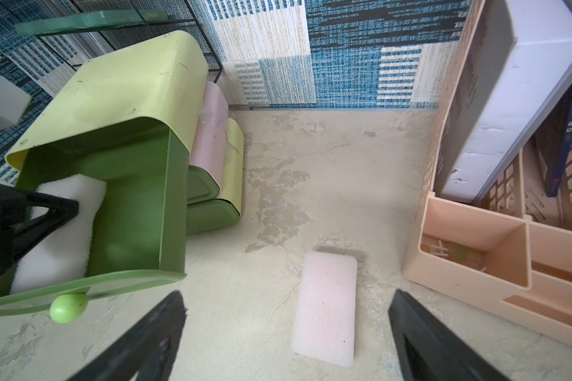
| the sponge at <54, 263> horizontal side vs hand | Left |
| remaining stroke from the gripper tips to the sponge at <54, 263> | 3.6 in |
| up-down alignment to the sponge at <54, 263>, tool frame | Down: 2.7 in |
